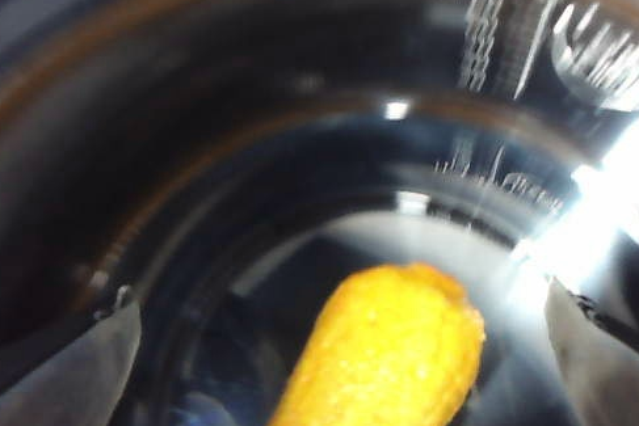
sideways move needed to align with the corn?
9 millimetres to the right.
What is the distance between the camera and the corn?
About 134 millimetres.
